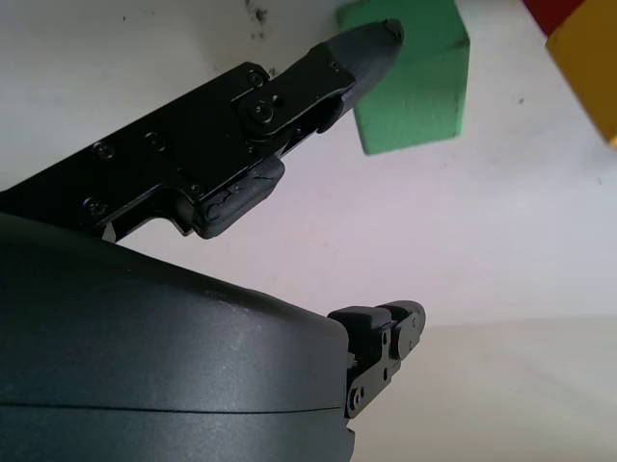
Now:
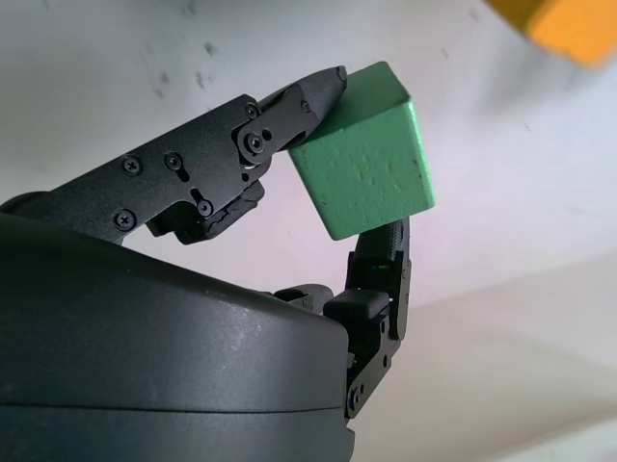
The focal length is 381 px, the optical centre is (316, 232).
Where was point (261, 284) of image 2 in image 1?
[294, 281]
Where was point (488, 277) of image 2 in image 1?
[527, 308]
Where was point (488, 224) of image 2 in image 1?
[536, 260]
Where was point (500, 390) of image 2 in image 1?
[518, 423]
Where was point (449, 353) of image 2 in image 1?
[471, 376]
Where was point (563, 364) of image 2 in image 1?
[592, 410]
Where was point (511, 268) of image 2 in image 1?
[554, 302]
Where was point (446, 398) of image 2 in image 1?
[460, 420]
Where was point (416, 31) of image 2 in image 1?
[494, 71]
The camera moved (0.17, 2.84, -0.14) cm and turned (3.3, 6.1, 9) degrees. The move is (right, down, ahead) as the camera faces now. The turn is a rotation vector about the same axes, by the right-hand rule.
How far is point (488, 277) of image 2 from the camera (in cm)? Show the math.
In image 1: (527, 308)
Lens distortion: small
Without the rotation = (527, 308) rotated by (-3.3, -6.1, -9) degrees = (489, 297)
Shift in y = 297 - 277 = 20 px
Pixels from centre = 297 - 232 = 65 px
Depth = (focal length · move down - pixels from centre · move ahead) / shift = (381 · 2.84 - 65 · (-0.14)) / 20 = (1082.04 - (-9.1)) / 20 = 1091.14 / 20 = 54.6 cm
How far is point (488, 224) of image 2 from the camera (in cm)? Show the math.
In image 1: (536, 260)
Lens distortion: small
Without the rotation = (536, 260) rotated by (-3.3, -6.1, -9) degrees = (489, 250)
Shift in y = 250 - 224 = 26 px
Pixels from centre = 250 - 232 = 18 px
Depth = (focal length · move down - pixels from centre · move ahead) / shift = (381 · 2.84 - 18 · (-0.14)) / 26 = (1082.04 - (-2.52)) / 26 = 1084.56 / 26 = 41.7 cm
